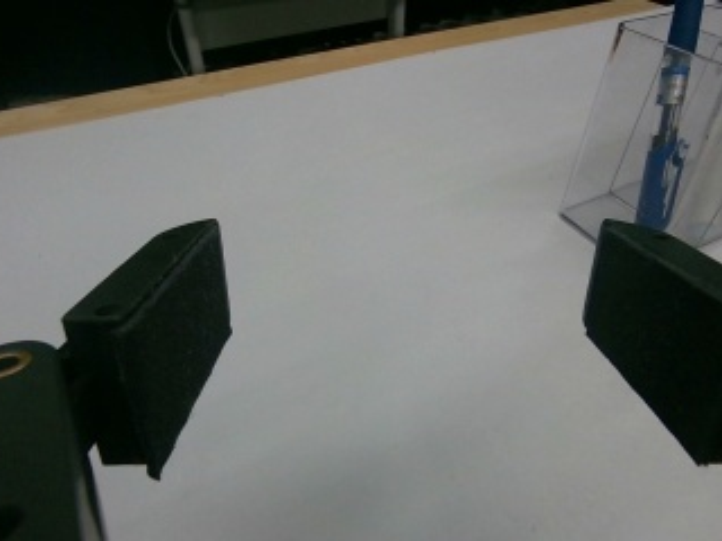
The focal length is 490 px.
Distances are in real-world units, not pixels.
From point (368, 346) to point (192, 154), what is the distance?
20.0cm

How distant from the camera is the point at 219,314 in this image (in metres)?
0.10

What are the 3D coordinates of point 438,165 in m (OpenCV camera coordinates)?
(0.051, -0.068, 0.319)

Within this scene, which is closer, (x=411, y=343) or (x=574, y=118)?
(x=411, y=343)

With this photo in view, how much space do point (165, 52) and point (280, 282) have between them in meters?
1.87

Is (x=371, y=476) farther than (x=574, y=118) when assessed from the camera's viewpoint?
No

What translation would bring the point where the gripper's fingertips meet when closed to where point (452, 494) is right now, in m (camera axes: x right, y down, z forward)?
(0.019, 0.076, 0.057)

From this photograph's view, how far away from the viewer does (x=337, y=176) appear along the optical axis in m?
0.31

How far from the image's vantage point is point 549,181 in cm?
30.4

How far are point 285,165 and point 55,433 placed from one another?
27.8cm

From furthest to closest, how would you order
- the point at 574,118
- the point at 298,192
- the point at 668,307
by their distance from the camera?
the point at 574,118 → the point at 298,192 → the point at 668,307

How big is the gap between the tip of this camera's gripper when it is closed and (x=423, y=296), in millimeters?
126

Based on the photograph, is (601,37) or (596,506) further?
(601,37)

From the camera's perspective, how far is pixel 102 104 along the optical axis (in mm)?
432

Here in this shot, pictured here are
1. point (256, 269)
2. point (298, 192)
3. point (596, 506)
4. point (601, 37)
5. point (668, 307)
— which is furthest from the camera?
point (601, 37)

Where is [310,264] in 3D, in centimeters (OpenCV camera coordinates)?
(-2.6, -0.3, 25.3)

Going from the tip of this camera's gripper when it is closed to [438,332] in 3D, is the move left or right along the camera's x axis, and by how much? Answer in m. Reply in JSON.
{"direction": "right", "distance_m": 0.023}

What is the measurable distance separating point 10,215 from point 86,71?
183.8 cm

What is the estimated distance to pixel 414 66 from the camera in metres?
0.43

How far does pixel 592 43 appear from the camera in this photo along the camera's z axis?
1.562ft

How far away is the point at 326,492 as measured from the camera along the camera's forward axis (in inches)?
6.66

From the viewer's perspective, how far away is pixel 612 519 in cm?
16.0

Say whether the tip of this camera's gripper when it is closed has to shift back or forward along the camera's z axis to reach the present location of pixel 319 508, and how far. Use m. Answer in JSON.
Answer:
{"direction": "forward", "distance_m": 0.054}

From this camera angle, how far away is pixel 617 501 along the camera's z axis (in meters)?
0.17

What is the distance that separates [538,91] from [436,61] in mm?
98

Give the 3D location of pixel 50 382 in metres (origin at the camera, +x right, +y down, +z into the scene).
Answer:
(-0.041, 0.015, 0.065)

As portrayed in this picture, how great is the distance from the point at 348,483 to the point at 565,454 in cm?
8.0
